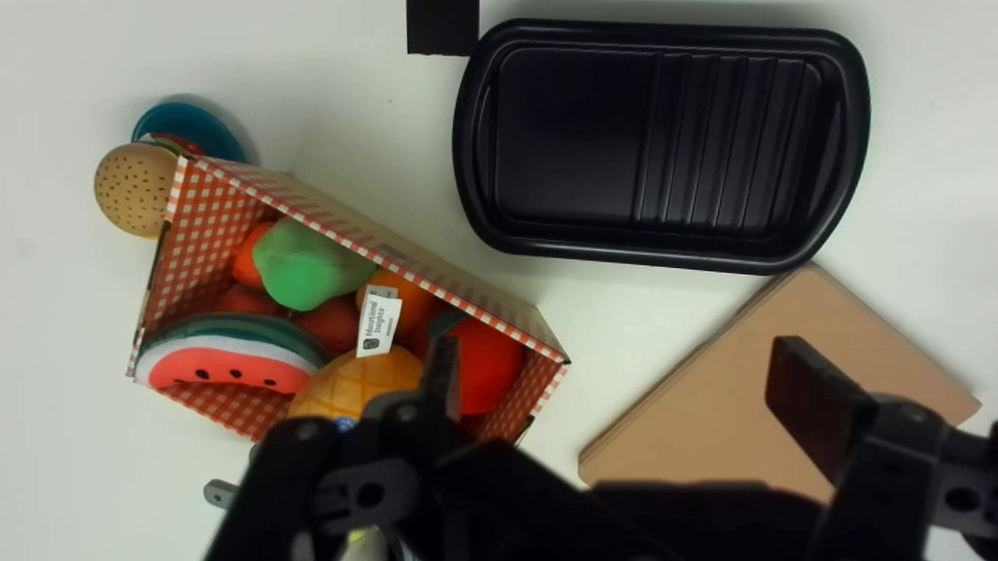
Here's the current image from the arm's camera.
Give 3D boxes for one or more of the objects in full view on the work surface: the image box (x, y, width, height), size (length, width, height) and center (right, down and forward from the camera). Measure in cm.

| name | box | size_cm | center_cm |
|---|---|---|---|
| black tray | [453, 20, 416, 254] | [25.2, 15.1, 2.6] | [9.9, -8.7, 38.1] |

